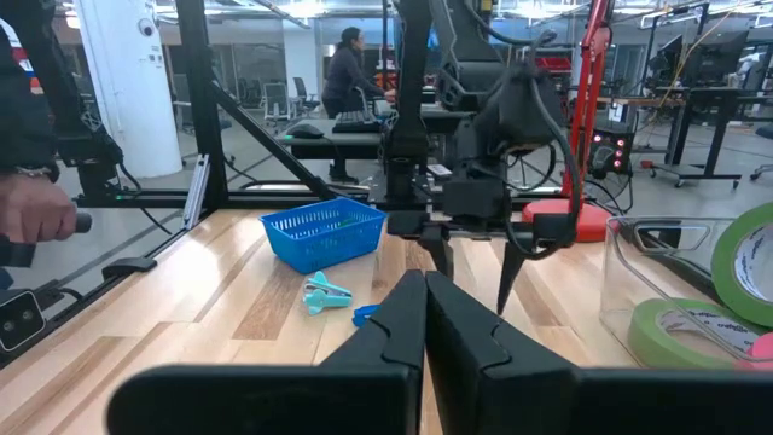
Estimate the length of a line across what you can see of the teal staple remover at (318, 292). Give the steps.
Actual span ~ 4.3 cm
Endpoints: (303, 296), (340, 287)
Span in pixels = sqrt((340 - 303)**2 + (296 - 287)**2) = 38 px
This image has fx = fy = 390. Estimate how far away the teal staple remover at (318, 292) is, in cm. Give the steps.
Distance = focal length * actual span / span in pixels = 390 * 4.3 / 38 = 44.1 cm
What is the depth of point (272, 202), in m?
0.766
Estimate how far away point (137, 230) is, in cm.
287.5
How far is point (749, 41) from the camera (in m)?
3.456
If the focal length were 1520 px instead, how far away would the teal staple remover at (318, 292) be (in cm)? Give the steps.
Distance = focal length * actual span / span in pixels = 1520 * 4.3 / 38 = 172.0 cm
